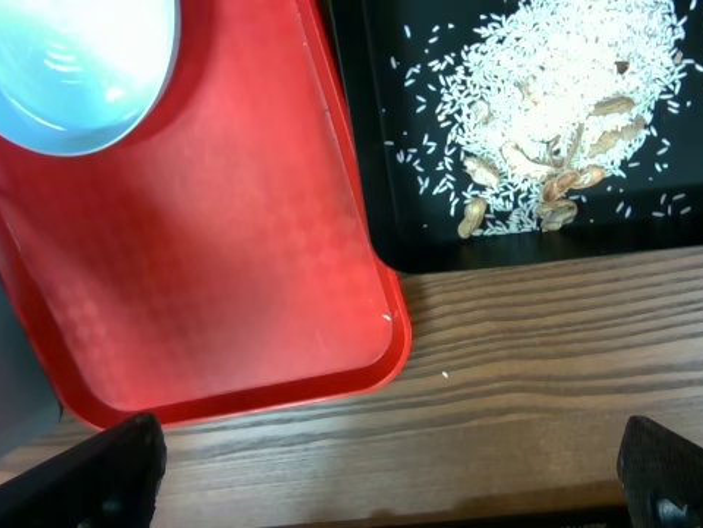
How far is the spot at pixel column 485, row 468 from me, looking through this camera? Somewhere near 13.3 in.
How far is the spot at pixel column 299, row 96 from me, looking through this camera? Somewhere near 11.8 in.
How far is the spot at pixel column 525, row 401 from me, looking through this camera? Somewhere near 12.5 in.
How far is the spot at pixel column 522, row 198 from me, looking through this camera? Somewhere near 11.0 in.
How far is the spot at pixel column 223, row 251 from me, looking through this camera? Somewhere near 13.5 in.
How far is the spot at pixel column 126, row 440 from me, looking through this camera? Somewhere near 3.4 in.
